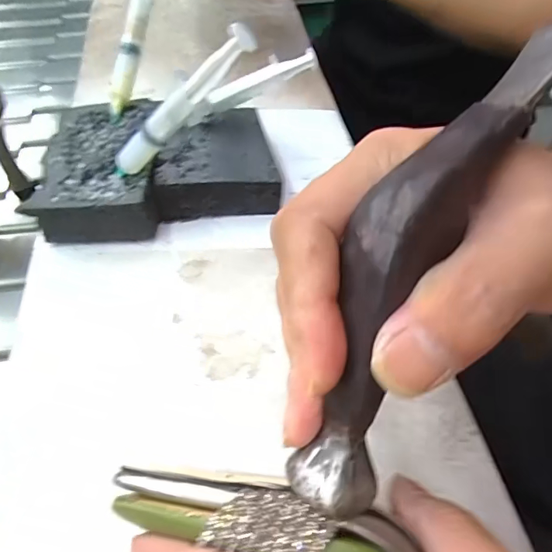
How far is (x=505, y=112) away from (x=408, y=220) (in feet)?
0.15

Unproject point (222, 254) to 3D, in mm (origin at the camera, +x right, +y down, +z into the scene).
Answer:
(-37, -15, 307)

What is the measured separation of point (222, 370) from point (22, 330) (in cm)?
15.4

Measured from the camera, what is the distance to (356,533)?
0.14 m

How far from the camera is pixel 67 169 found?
31.4 centimetres

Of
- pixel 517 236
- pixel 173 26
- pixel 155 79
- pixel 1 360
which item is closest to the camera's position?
pixel 517 236

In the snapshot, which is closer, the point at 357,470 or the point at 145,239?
the point at 357,470

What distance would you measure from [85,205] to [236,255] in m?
0.10

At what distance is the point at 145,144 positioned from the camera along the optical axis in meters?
0.28

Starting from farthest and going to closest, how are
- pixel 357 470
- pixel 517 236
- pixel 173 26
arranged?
1. pixel 173 26
2. pixel 357 470
3. pixel 517 236

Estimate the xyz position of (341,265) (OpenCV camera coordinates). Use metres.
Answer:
(0.019, -0.003, 0.130)

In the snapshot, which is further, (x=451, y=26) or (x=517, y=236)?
(x=451, y=26)

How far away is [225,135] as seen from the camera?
0.34m

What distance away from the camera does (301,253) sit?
0.417ft

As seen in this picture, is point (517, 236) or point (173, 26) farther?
point (173, 26)

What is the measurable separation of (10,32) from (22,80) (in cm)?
15.6

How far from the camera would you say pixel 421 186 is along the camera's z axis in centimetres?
11.9

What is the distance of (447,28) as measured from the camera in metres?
0.45

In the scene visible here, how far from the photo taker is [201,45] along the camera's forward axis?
49.5 centimetres

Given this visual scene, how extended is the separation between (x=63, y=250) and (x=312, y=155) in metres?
0.21

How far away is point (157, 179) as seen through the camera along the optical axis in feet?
1.00

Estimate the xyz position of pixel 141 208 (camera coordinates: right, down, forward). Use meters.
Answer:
(-0.087, -0.044, 0.291)

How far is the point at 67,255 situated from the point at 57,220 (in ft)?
0.09
